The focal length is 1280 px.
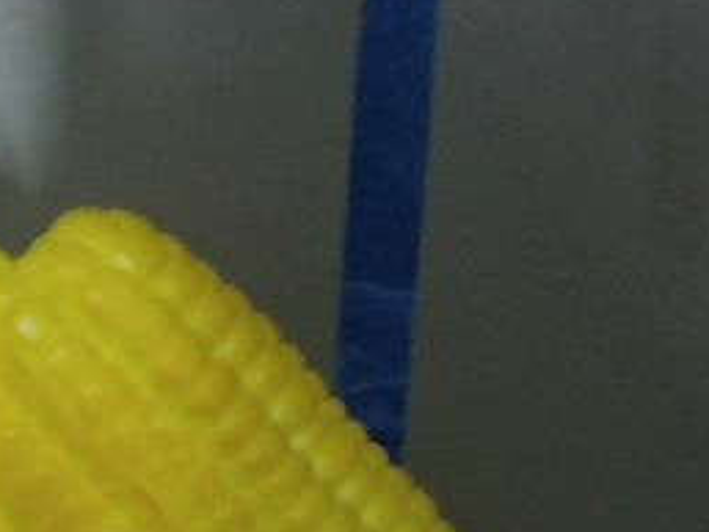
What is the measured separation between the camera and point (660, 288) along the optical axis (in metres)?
0.175

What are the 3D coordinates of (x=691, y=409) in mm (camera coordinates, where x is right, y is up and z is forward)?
(45, -19, 179)

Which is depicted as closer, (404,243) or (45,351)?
(45,351)

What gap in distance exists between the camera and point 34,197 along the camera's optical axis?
0.541 ft

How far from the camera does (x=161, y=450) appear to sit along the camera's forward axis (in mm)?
131

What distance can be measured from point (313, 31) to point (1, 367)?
0.062 meters

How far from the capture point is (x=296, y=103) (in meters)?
0.166

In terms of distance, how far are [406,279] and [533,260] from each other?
0.055 feet

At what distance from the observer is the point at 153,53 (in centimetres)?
16.3

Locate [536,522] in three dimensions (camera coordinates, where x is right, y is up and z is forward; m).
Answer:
(0.025, -0.035, 0.179)

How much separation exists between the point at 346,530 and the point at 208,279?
3.1 cm

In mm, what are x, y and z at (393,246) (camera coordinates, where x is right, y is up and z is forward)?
(5, 3, 171)

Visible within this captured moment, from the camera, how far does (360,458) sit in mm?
142

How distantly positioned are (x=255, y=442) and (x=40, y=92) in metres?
0.058

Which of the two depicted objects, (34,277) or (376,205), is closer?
(34,277)

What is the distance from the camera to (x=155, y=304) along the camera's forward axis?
133mm

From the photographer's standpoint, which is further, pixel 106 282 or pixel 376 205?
pixel 376 205

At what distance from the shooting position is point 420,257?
0.172 meters

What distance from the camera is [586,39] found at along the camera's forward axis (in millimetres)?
169

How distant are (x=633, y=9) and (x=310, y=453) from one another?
7.3cm
